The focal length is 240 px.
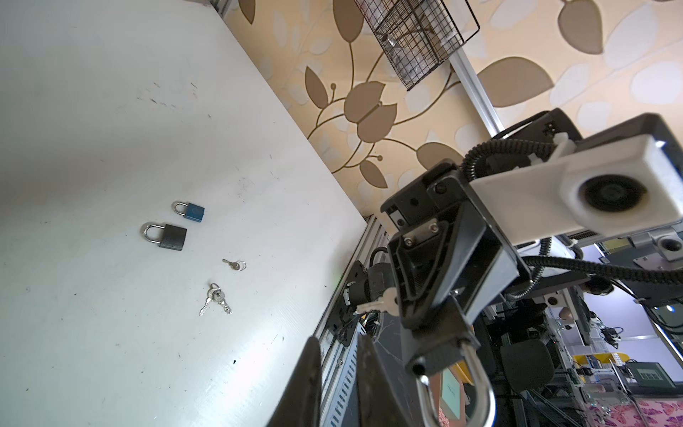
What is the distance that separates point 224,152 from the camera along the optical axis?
478 millimetres

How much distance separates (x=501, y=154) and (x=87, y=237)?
1.487ft

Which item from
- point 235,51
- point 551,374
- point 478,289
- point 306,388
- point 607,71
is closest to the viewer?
point 306,388

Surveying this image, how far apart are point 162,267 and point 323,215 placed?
35.8 centimetres

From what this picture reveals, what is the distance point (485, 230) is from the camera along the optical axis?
0.468 feet

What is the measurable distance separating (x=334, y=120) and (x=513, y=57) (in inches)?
17.49

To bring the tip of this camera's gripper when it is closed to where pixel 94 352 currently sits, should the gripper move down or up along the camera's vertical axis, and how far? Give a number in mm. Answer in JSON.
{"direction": "down", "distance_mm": 91}

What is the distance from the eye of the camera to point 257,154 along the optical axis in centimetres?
53.9

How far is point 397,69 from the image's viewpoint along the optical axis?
1.514 ft

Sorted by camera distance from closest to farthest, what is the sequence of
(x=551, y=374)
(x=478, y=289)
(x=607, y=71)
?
(x=478, y=289), (x=607, y=71), (x=551, y=374)

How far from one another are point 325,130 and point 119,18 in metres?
0.48

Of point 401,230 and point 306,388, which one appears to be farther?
point 401,230

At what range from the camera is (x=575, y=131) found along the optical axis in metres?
0.18

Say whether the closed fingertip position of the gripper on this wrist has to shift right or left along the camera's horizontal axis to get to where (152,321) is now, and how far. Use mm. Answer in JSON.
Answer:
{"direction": "left", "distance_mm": 241}

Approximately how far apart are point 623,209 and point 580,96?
22.80 inches

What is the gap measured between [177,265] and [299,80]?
57.7 centimetres

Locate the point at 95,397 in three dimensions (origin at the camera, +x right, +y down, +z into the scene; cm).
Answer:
(-25.8, 18.0, 24.8)

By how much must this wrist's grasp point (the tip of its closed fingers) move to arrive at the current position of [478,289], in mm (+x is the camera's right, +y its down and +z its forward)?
(74, -13, 33)

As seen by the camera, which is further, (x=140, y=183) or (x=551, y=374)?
(x=551, y=374)

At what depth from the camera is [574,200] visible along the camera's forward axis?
0.12 m

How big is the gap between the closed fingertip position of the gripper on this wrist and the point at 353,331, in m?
0.47

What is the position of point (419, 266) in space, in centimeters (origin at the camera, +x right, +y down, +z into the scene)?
(5.2, 3.3, 15.9)

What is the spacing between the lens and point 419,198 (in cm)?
17.0

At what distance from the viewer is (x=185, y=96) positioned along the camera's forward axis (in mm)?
464

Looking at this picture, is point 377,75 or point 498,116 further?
point 377,75

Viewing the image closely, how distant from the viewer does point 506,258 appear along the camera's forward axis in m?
0.14

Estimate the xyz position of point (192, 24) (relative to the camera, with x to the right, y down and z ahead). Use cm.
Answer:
(-34.3, -40.7, 54.8)
